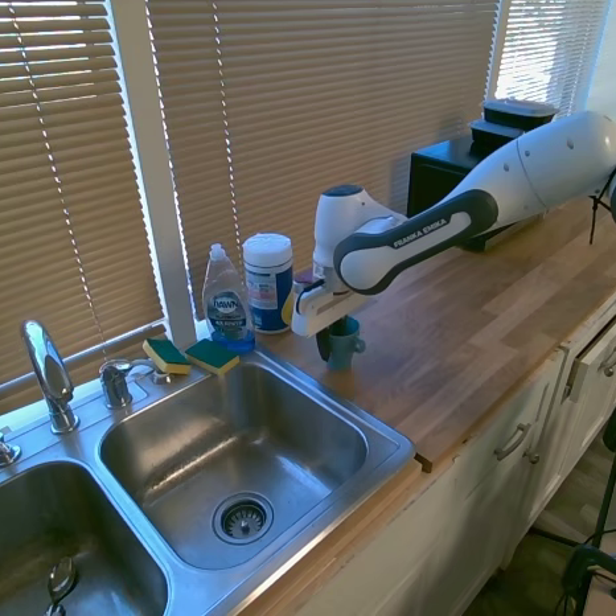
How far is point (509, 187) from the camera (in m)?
0.711
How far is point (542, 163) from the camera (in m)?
0.686
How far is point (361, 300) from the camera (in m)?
1.046
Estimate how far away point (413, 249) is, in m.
0.763
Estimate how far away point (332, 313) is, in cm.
98.3
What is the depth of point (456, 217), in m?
0.727
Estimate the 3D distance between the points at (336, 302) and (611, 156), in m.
0.496
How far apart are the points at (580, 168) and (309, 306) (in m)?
0.460
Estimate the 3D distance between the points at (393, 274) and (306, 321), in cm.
20.7
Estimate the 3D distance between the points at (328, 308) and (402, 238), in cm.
25.1
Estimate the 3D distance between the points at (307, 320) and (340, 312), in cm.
9.7
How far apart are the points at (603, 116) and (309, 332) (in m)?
0.548
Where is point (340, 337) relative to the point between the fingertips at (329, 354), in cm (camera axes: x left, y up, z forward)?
-2.1, 3.6, -1.6
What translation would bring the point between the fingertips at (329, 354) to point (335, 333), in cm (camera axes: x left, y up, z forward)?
-1.0, 4.4, -1.4
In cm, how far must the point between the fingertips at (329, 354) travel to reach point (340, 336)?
4.7
